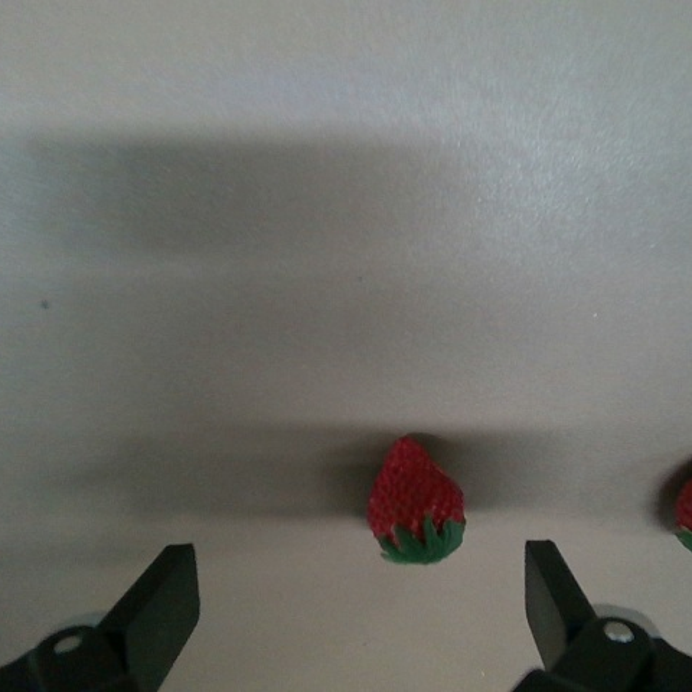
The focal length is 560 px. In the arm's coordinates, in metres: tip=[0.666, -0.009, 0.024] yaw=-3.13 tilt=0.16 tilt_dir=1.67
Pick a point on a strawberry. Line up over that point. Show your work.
Strawberry: pixel (415, 515)
Going straight down, the gripper lands at: (365, 497)
Error right in the image ≈ 0.016 m
Error up in the image ≈ 0.010 m (measured parallel to the ground, though from here the point appears below the landing spot)
Image right, in the arm's axes = (cos(yaw), sin(yaw)) = (cos(-3.13), sin(-3.13)) = (-1.000, -0.012)
Image up, in the arm's axes = (-sin(yaw), cos(yaw)) = (0.012, -1.000)
Move = error right × image right + error up × image up = 0.016 × (-1.000, -0.012) + 0.010 × (0.012, -1.000) = (-0.016, -0.010) m
New position = tip + move = (0.666, -0.009) + (-0.016, -0.010) = (0.650, -0.019) m
Distance to move = √((-0.016)² + (-0.010)²) = 0.019 m
Lined up before the move (within 0.02 m)? 0.019 < 0.02, so yes
